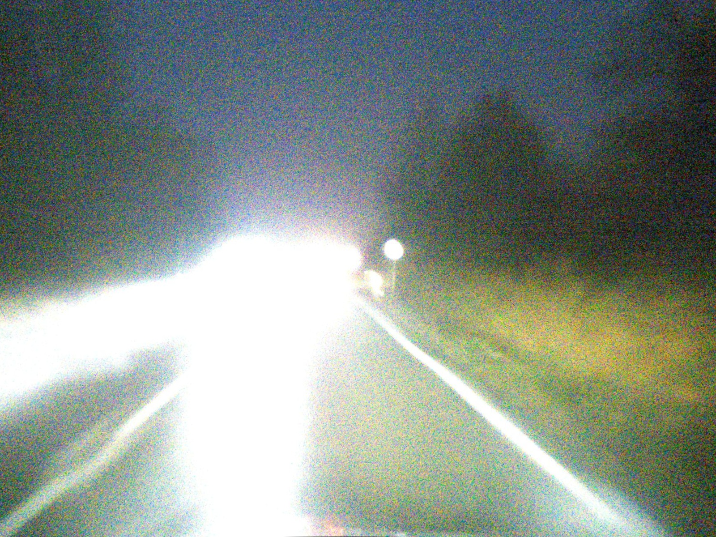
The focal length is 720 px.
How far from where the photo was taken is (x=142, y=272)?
39707 mm

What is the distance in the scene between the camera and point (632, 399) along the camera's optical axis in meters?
9.39

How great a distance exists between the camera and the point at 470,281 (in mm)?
33087

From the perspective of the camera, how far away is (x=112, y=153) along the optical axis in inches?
1616

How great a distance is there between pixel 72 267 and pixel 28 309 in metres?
8.23

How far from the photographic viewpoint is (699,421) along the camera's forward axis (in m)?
8.29

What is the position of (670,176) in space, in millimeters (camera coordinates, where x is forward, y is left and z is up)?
(19685, -8429, 2357)

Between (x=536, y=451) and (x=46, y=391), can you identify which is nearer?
(x=536, y=451)

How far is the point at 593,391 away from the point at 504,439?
3273 mm

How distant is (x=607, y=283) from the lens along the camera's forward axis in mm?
16859

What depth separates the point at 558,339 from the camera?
606 inches

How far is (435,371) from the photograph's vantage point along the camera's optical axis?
431 inches

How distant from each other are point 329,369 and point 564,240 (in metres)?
12.1

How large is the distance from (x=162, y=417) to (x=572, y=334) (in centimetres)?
1092

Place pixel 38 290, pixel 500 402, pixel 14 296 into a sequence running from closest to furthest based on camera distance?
1. pixel 500 402
2. pixel 14 296
3. pixel 38 290

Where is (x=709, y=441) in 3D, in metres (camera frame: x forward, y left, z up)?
(7.64, -3.67, -1.71)

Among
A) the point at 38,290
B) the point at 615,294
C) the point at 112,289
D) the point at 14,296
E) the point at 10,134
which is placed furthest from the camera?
the point at 112,289

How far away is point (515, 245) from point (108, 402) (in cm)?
2317

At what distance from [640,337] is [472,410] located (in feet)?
17.2

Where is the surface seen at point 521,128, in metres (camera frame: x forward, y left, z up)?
(41.79, -9.40, 7.68)

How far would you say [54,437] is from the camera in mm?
6480

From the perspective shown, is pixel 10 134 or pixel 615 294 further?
pixel 10 134

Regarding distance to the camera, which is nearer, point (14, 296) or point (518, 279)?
point (14, 296)
